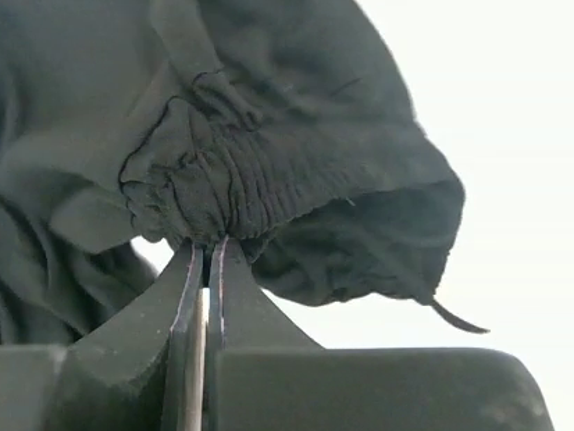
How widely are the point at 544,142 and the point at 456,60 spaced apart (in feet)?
0.186

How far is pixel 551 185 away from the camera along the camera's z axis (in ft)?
0.875

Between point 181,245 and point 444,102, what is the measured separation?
0.191 m

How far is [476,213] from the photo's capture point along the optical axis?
0.926ft

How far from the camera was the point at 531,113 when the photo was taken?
266mm

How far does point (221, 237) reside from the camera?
140 millimetres

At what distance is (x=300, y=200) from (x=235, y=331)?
0.072 meters

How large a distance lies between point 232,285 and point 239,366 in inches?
2.86

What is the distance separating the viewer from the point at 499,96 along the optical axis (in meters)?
0.271

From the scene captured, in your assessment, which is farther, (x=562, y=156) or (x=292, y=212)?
(x=562, y=156)

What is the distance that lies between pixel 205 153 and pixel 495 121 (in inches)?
6.99

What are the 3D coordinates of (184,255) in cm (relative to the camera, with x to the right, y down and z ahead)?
(-2.4, 0.9, 12.7)

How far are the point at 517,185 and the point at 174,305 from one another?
22.1cm

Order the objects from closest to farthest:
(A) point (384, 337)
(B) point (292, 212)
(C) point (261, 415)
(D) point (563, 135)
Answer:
1. (C) point (261, 415)
2. (B) point (292, 212)
3. (D) point (563, 135)
4. (A) point (384, 337)

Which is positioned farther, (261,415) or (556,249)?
(556,249)

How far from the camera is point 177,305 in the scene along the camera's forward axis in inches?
3.78

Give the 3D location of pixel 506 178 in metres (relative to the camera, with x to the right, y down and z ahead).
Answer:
(0.105, -0.018, 0.274)

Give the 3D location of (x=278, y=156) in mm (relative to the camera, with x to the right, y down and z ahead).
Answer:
(-3, -17, 155)

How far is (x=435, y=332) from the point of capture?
0.978 feet

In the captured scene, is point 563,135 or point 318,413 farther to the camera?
point 563,135

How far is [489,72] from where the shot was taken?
272mm

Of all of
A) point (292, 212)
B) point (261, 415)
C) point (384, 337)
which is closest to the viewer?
point (261, 415)

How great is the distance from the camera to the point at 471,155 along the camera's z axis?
0.280 metres
